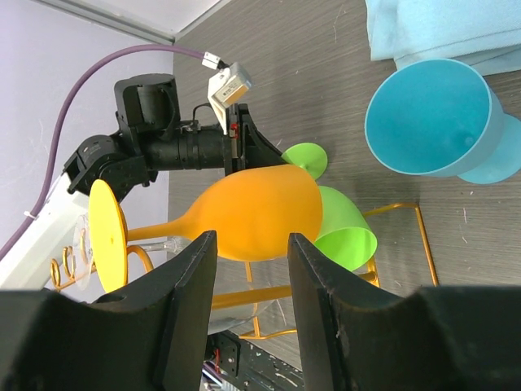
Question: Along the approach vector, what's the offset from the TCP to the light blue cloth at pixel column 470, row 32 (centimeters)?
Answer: 23.3

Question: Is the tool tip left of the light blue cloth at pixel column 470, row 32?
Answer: yes

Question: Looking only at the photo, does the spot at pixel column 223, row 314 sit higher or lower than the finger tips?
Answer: lower

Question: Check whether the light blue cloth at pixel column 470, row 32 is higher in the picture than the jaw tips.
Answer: yes

